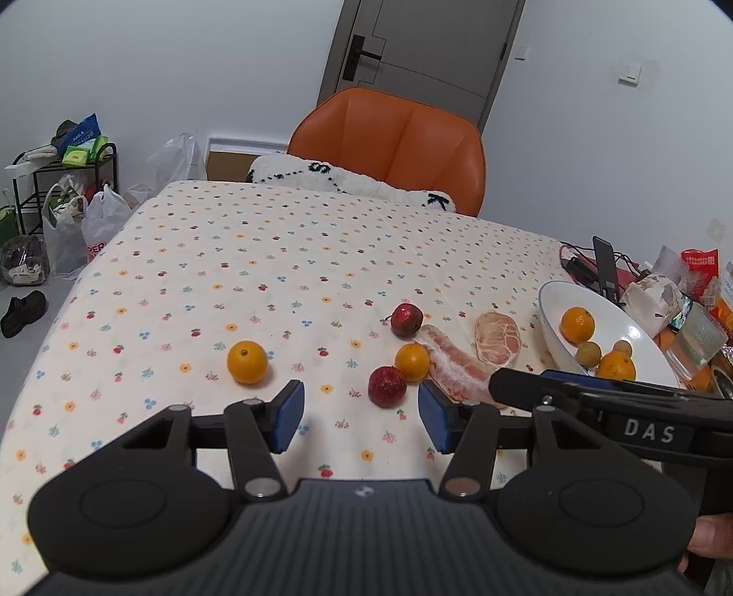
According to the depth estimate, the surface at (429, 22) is 121 cm from the camera.
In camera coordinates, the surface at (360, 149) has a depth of 79 cm.
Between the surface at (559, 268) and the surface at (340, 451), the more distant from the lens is the surface at (559, 268).
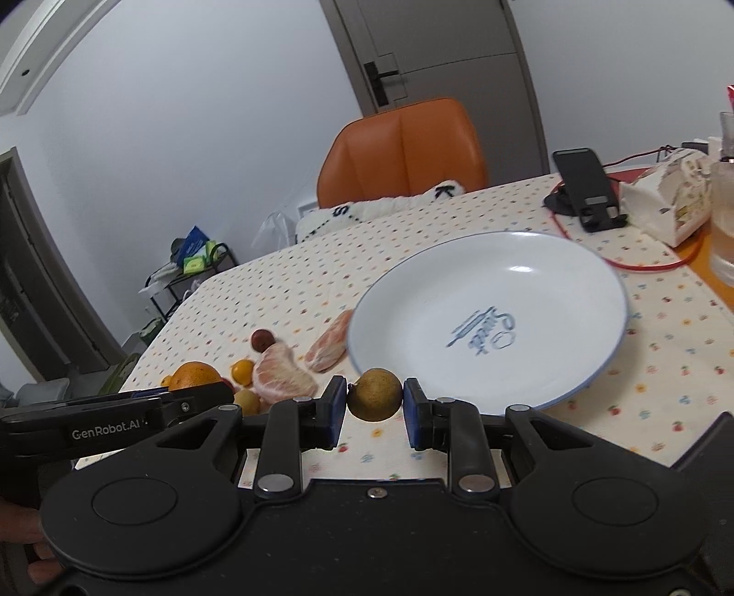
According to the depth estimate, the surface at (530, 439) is 7 cm from the camera.
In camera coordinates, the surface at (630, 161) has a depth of 85 cm.
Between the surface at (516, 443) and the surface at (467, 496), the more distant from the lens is the surface at (516, 443).
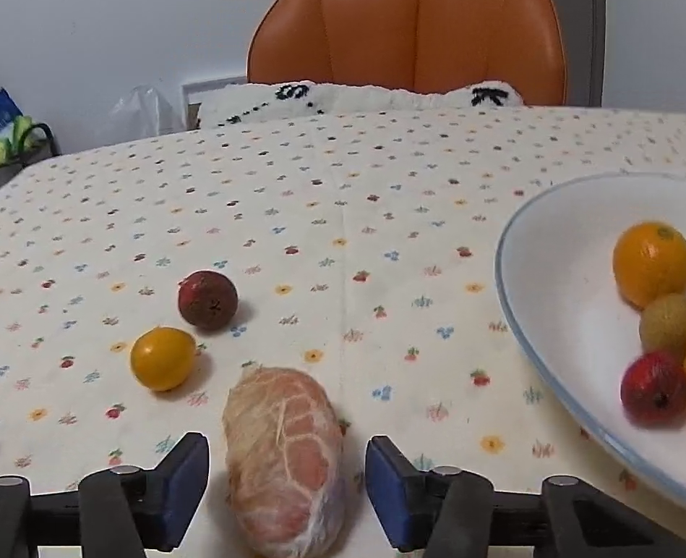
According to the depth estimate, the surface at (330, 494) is 12 cm from the camera.
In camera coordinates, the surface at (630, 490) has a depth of 15 cm.
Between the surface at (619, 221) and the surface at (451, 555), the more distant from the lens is the surface at (619, 221).
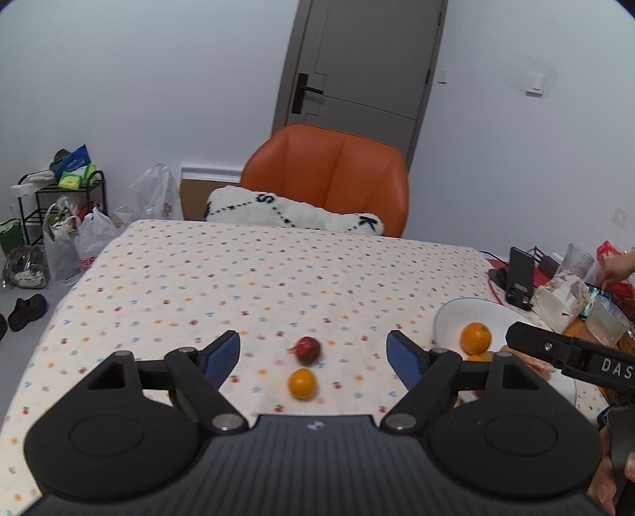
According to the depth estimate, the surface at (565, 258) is 48 cm from the camera.
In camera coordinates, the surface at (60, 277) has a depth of 118 cm.
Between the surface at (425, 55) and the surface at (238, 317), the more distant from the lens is the surface at (425, 55).
